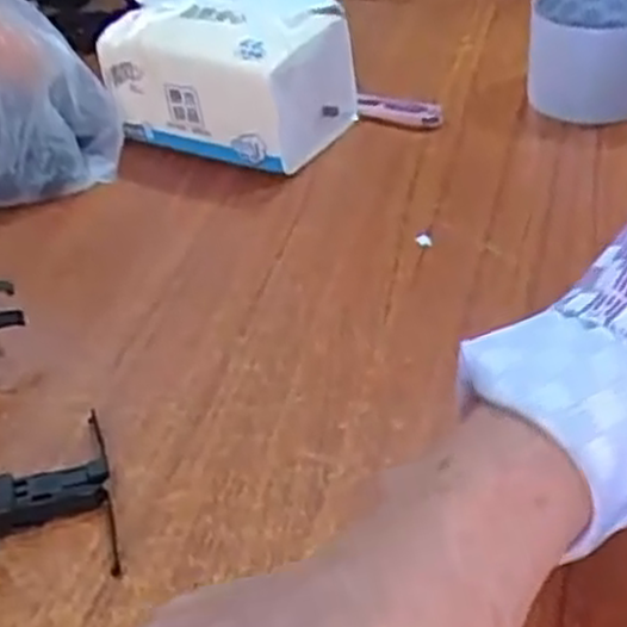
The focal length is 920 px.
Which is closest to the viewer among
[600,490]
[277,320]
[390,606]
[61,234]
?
[390,606]

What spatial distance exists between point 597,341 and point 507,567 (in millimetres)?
75

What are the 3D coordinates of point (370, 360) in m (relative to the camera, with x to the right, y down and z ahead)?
(0.026, 0.021, 0.420)

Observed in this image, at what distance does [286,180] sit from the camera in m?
0.55

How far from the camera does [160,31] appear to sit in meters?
0.56

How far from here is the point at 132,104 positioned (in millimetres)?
580

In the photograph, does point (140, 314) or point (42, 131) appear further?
point (42, 131)

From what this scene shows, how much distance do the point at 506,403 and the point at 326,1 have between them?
1.251 ft

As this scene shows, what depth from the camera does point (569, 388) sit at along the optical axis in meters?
0.25

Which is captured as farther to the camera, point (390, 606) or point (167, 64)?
point (167, 64)

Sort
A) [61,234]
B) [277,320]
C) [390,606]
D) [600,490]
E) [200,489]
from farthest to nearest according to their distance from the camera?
1. [61,234]
2. [277,320]
3. [200,489]
4. [600,490]
5. [390,606]

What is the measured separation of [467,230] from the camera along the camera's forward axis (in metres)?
0.49

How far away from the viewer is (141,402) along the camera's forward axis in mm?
417

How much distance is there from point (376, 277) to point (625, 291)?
0.21 m

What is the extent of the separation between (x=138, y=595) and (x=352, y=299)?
0.606 feet

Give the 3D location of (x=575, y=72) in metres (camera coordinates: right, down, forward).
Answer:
(0.156, -0.144, 0.552)

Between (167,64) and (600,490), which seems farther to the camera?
(167,64)

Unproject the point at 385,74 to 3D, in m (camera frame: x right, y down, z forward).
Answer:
(0.048, -0.159, 0.623)

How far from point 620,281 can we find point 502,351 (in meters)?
0.05

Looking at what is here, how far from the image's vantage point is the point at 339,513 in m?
0.36

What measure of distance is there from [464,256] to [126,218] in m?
0.20

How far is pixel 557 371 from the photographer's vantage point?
25.4 centimetres

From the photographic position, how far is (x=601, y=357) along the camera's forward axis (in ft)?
0.84
